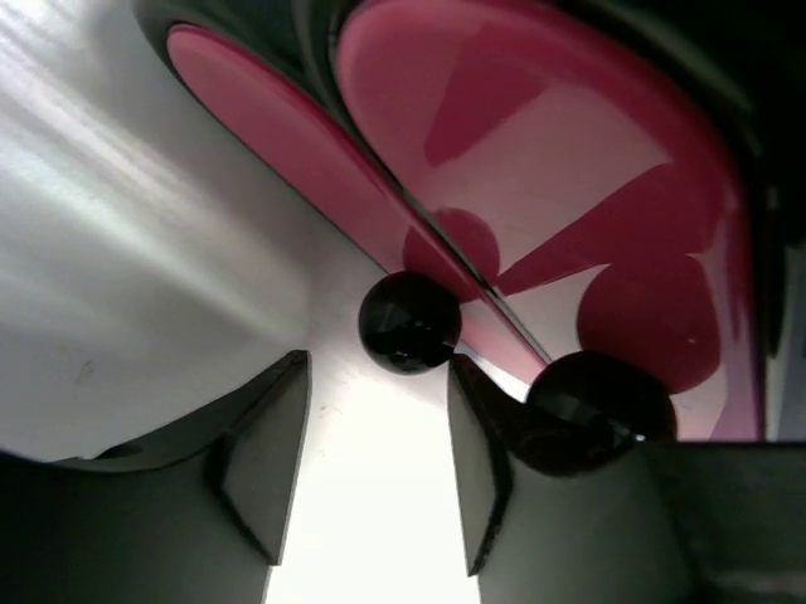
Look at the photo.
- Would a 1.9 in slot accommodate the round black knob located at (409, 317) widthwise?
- Yes
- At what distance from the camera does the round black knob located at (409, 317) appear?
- Roughly 5.4 in
